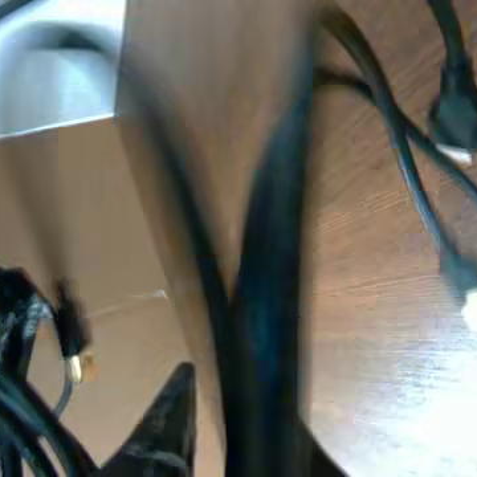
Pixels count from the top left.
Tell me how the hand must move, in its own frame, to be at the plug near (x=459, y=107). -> 0.105 m to the right; 0.044 m up; 0.129 m forward
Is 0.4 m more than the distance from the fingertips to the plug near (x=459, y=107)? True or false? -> True
